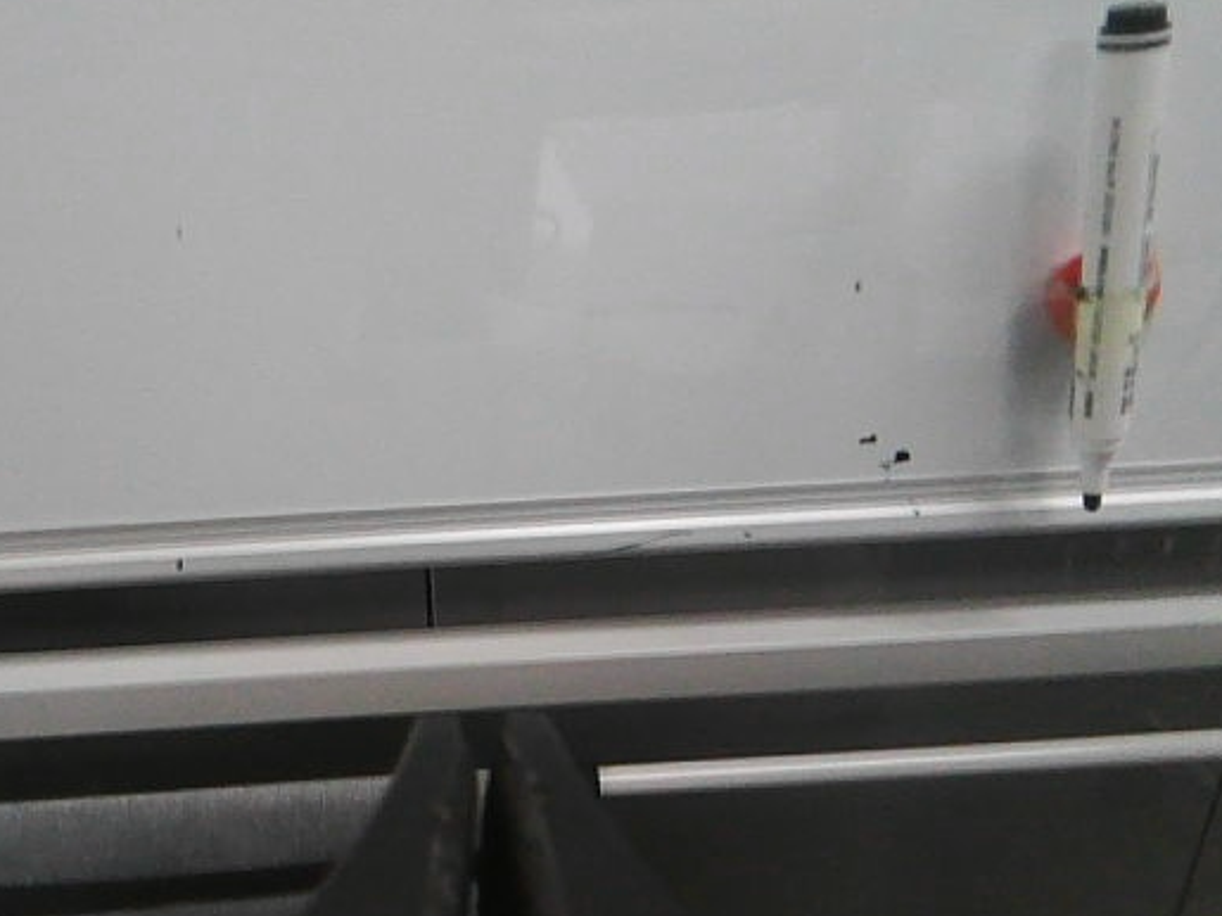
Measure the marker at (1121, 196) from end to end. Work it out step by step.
Physical span ~ 13.1 cm
Edges: (1097, 509), (1136, 3)
Span in the image = sqrt((1136 - 1097)**2 + (509 - 3)**2) = 508 px
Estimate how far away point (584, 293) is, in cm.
30.6
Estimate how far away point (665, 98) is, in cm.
28.5
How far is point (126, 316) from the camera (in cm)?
30.1
